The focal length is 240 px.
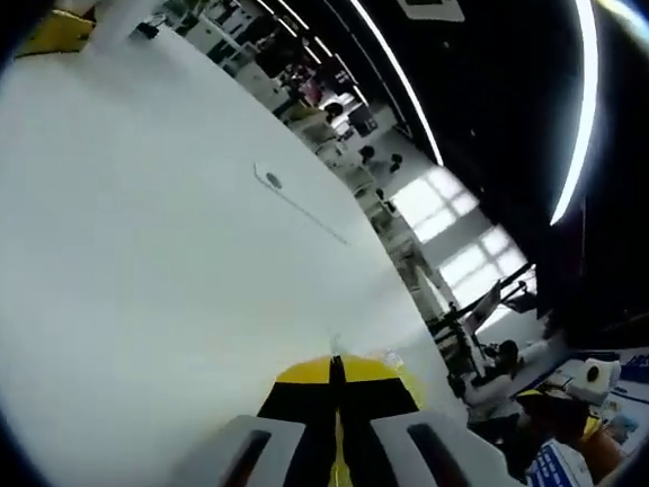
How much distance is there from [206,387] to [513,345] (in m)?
2.11

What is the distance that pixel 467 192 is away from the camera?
15.686 ft

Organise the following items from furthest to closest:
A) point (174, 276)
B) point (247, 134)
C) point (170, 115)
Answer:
point (247, 134) > point (170, 115) > point (174, 276)

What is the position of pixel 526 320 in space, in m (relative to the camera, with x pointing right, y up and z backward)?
(3.752, -1.441, -3.076)

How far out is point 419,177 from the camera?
5.51 meters

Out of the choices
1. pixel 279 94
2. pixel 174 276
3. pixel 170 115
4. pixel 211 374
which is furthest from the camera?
pixel 279 94

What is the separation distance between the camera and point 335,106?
2486mm

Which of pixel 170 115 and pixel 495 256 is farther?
pixel 495 256

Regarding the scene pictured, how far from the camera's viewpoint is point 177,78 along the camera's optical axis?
0.30 metres

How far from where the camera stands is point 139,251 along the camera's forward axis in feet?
0.42

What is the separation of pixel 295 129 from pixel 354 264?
2402mm

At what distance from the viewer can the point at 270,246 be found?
27.9 cm

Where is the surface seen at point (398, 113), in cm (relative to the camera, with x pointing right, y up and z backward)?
(208.5, 377.0, -592.1)

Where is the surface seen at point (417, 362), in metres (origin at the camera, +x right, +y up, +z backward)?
(0.205, -0.265, -0.456)

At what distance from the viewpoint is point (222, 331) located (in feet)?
0.50

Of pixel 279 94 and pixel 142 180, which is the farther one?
pixel 279 94

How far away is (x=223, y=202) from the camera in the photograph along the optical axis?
248mm

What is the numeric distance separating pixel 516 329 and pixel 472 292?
1.25 metres

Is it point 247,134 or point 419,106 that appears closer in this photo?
point 247,134

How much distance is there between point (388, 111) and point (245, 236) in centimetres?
706.0

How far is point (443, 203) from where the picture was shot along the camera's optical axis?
196.60 inches

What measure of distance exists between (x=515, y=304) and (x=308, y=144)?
8.964ft

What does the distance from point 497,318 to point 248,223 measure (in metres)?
4.84
